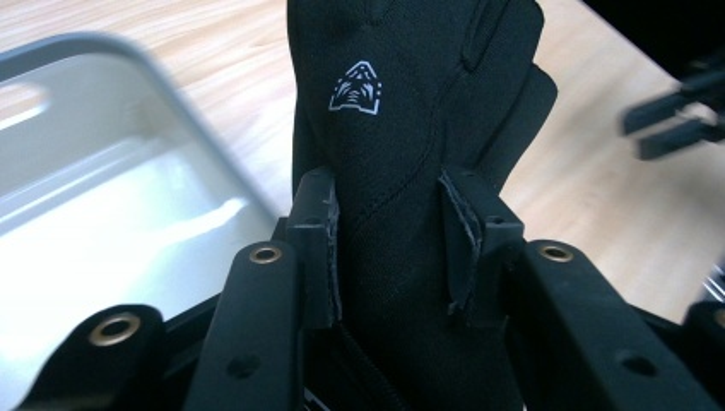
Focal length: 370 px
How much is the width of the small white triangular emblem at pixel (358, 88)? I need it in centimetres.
1.2 centimetres
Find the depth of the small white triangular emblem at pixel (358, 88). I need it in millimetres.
92 millimetres
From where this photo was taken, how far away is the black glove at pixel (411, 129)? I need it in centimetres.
9.2 centimetres
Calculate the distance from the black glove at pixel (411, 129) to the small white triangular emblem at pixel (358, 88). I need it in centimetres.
1.7 centimetres
